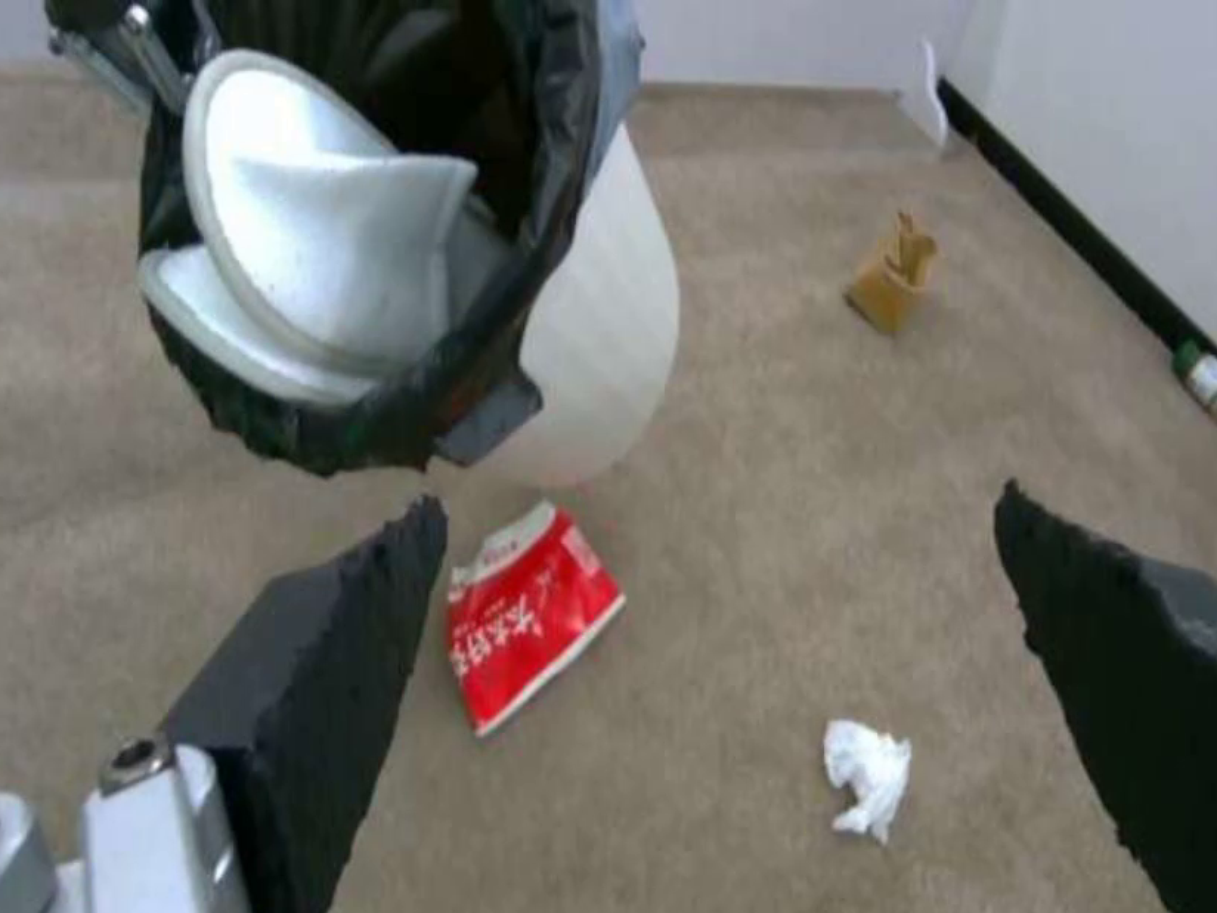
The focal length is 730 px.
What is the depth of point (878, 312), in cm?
105.7
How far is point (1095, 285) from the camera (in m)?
1.397
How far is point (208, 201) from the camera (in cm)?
33.1
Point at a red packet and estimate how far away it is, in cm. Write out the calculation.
Position in the image: (529, 615)
Edges: (452, 668), (591, 547)
Size in pixels = √((591 − 452)² + (668 − 547)²) = 184 px
Actual size ≈ 15.0 cm
Depth = focal length × actual size / size in pixels = 730 × 15.0 / 184 = 59.5 cm
